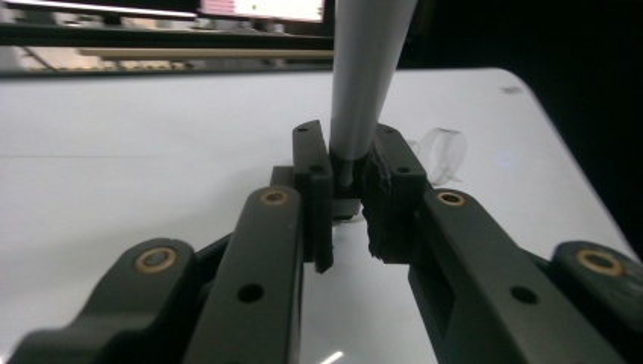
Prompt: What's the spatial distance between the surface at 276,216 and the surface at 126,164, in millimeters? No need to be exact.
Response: 53 mm

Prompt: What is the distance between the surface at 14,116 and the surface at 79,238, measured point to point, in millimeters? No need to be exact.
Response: 37 mm

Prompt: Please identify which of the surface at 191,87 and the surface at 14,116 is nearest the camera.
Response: the surface at 14,116

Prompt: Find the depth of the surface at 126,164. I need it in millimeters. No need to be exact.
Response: 94 mm

